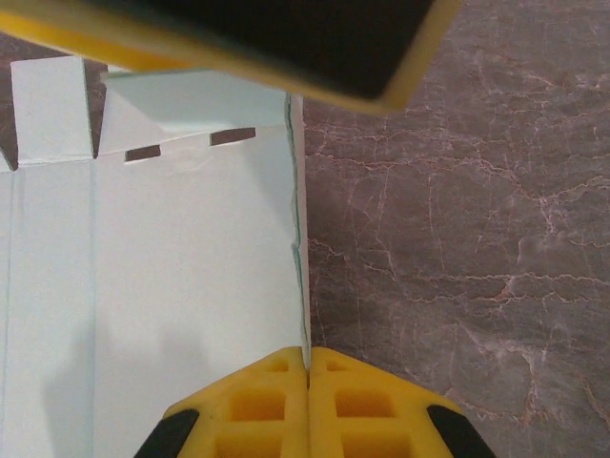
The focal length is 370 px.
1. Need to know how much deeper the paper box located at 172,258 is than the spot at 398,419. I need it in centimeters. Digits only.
11
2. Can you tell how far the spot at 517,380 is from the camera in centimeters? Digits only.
15
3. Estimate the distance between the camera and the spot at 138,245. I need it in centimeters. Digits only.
18
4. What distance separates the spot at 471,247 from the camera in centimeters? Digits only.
17
